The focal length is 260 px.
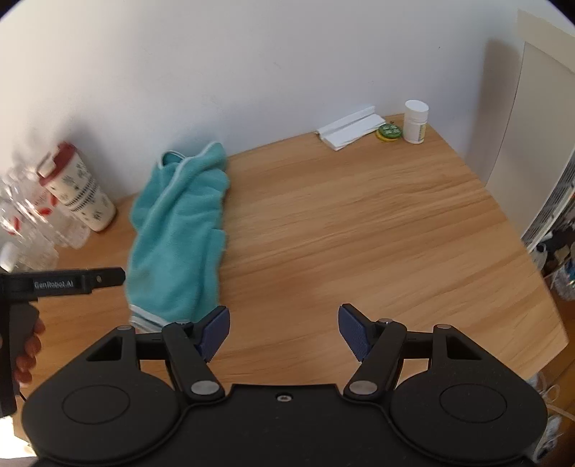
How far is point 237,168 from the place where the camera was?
0.436 meters

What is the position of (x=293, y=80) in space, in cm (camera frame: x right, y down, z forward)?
(1.8, -25.1, 37.4)

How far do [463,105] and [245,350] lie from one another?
0.622m

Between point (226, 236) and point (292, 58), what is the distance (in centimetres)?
29.0

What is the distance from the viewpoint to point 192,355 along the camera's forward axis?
6.8cm

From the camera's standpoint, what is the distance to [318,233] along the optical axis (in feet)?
1.090

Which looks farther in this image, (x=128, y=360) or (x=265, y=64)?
(x=265, y=64)

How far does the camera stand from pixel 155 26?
24.9cm

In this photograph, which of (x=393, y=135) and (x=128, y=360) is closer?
(x=128, y=360)

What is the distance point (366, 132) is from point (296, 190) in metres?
0.175

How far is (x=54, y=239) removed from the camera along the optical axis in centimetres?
40.6

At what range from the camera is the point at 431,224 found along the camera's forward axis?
307 mm

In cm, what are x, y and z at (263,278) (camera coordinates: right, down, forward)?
(-2.3, 4.9, 31.1)

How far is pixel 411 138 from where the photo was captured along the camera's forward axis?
1.274ft

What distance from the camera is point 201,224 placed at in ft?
1.039

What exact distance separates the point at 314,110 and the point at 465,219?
30.2 centimetres

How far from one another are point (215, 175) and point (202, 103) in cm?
12.7

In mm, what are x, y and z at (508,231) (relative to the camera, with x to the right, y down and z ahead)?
(316, -7, 271)

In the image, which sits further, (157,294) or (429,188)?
(429,188)

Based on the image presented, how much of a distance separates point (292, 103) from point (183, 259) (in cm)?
30.5

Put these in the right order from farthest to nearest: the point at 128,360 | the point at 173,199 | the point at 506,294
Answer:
the point at 173,199 → the point at 506,294 → the point at 128,360

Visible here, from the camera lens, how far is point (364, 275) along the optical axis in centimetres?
28.9

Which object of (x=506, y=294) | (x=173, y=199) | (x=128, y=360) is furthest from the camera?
(x=173, y=199)
